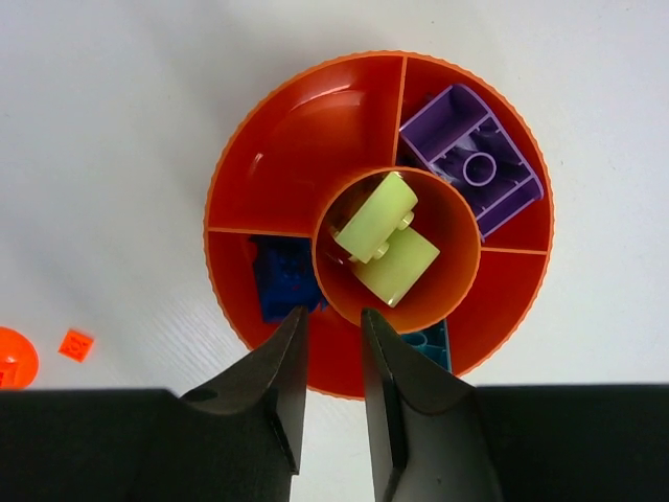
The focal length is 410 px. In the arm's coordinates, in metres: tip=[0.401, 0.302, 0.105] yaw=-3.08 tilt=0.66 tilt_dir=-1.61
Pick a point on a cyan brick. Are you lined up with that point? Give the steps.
Cyan brick: pixel (429, 340)
Going straight down, the gripper lands at: (333, 313)
Error right in the picture ≈ 0.045 m
Error up in the picture ≈ -0.023 m
Picture right, in the arm's axes = (cos(yaw), sin(yaw)) = (cos(-3.08), sin(-3.08)) = (-0.998, -0.062)
Picture up, in the arm's axes = (-sin(yaw), cos(yaw)) = (0.062, -0.998)
Move = error right * picture right + error up * picture up = 0.045 * (-0.998, -0.062) + (-0.023) * (0.062, -0.998) = (-0.046, 0.020) m
Goal = tip + move = (0.401, 0.302) + (-0.046, 0.020) = (0.355, 0.322) m
Length of the move = sqrt((-0.046)^2 + 0.020^2) = 0.050 m
Lined up (within 0.02 m)? 0.050 >= 0.02, so no
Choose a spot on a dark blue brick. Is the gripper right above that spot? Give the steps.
Dark blue brick: pixel (279, 277)
Going straight down, the gripper lands at: (333, 313)
Error right in the picture ≈ -0.023 m
Error up in the picture ≈ -0.002 m
Picture right, in the arm's axes = (cos(yaw), sin(yaw)) = (cos(-3.08), sin(-3.08)) = (-0.998, -0.062)
Picture up, in the arm's axes = (-sin(yaw), cos(yaw)) = (0.062, -0.998)
Move = error right * picture right + error up * picture up = -0.023 * (-0.998, -0.062) + (-0.002) * (0.062, -0.998) = (0.023, 0.003) m
Goal = tip + move = (0.401, 0.302) + (0.023, 0.003) = (0.424, 0.305) m
Length of the move = sqrt(0.023^2 + 0.003^2) = 0.023 m
Lined up (within 0.02 m)? 0.023 >= 0.02, so no
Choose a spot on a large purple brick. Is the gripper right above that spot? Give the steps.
Large purple brick: pixel (473, 160)
Going straight down, the gripper lands at: (333, 313)
Error right in the picture ≈ 0.059 m
Error up in the picture ≈ 0.056 m
Picture right, in the arm's axes = (cos(yaw), sin(yaw)) = (cos(-3.08), sin(-3.08)) = (-0.998, -0.062)
Picture up, in the arm's axes = (-sin(yaw), cos(yaw)) = (0.062, -0.998)
Move = error right * picture right + error up * picture up = 0.059 * (-0.998, -0.062) + 0.056 * (0.062, -0.998) = (-0.055, -0.060) m
Goal = tip + move = (0.401, 0.302) + (-0.055, -0.060) = (0.346, 0.242) m
Length of the move = sqrt((-0.055)^2 + (-0.060)^2) = 0.081 m
Lined up (within 0.02 m)? 0.081 >= 0.02, so no
